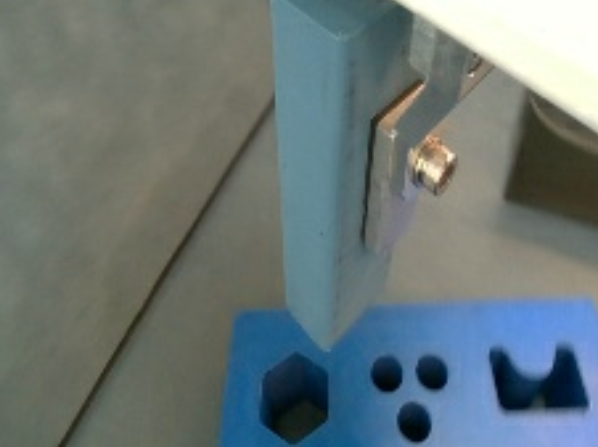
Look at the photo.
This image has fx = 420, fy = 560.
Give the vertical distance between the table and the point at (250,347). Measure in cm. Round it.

Its height is 5 centimetres.

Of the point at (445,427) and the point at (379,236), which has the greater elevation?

The point at (379,236) is higher.

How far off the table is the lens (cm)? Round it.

It's 27 centimetres up.

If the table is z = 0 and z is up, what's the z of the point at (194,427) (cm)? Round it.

Its height is 0 centimetres.

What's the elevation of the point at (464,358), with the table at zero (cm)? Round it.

Its height is 5 centimetres.

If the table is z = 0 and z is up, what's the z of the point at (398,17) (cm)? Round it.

It's 22 centimetres up.

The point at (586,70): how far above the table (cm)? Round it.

It's 23 centimetres up.

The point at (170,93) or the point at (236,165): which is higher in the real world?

The point at (170,93) is higher.

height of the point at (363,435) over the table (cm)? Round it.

Its height is 5 centimetres.

